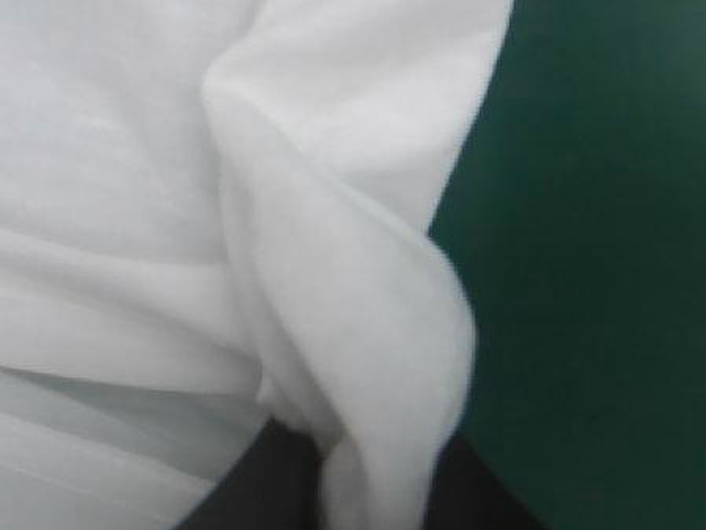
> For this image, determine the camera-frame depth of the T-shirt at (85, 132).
~11.6 cm.
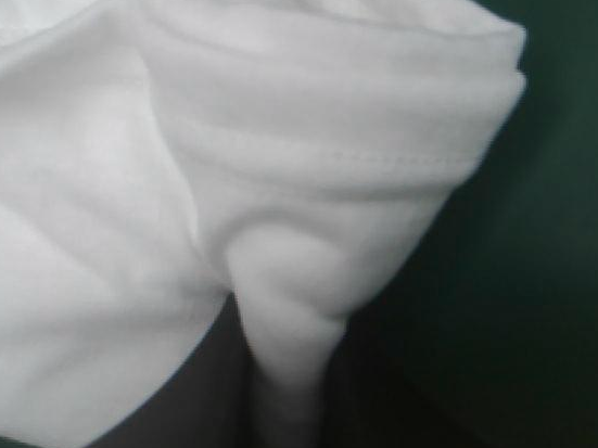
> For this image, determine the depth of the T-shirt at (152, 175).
~12.6 cm.
